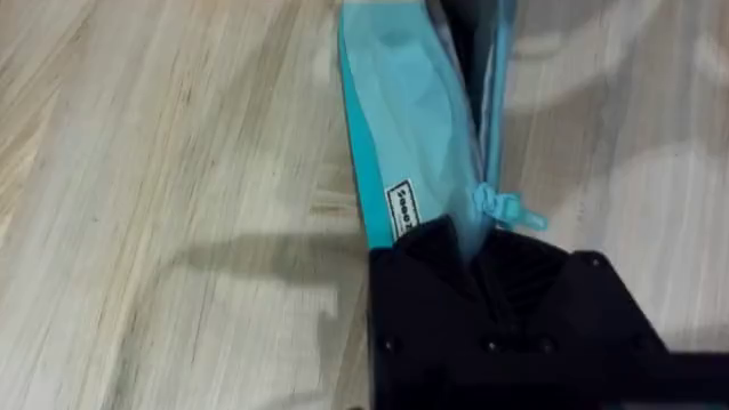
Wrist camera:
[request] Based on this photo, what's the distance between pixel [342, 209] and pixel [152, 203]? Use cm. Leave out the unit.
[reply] 12.5
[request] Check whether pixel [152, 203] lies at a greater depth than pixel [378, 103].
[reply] yes
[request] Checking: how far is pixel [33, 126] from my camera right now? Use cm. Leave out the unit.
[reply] 27.5
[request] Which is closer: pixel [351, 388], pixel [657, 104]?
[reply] pixel [351, 388]
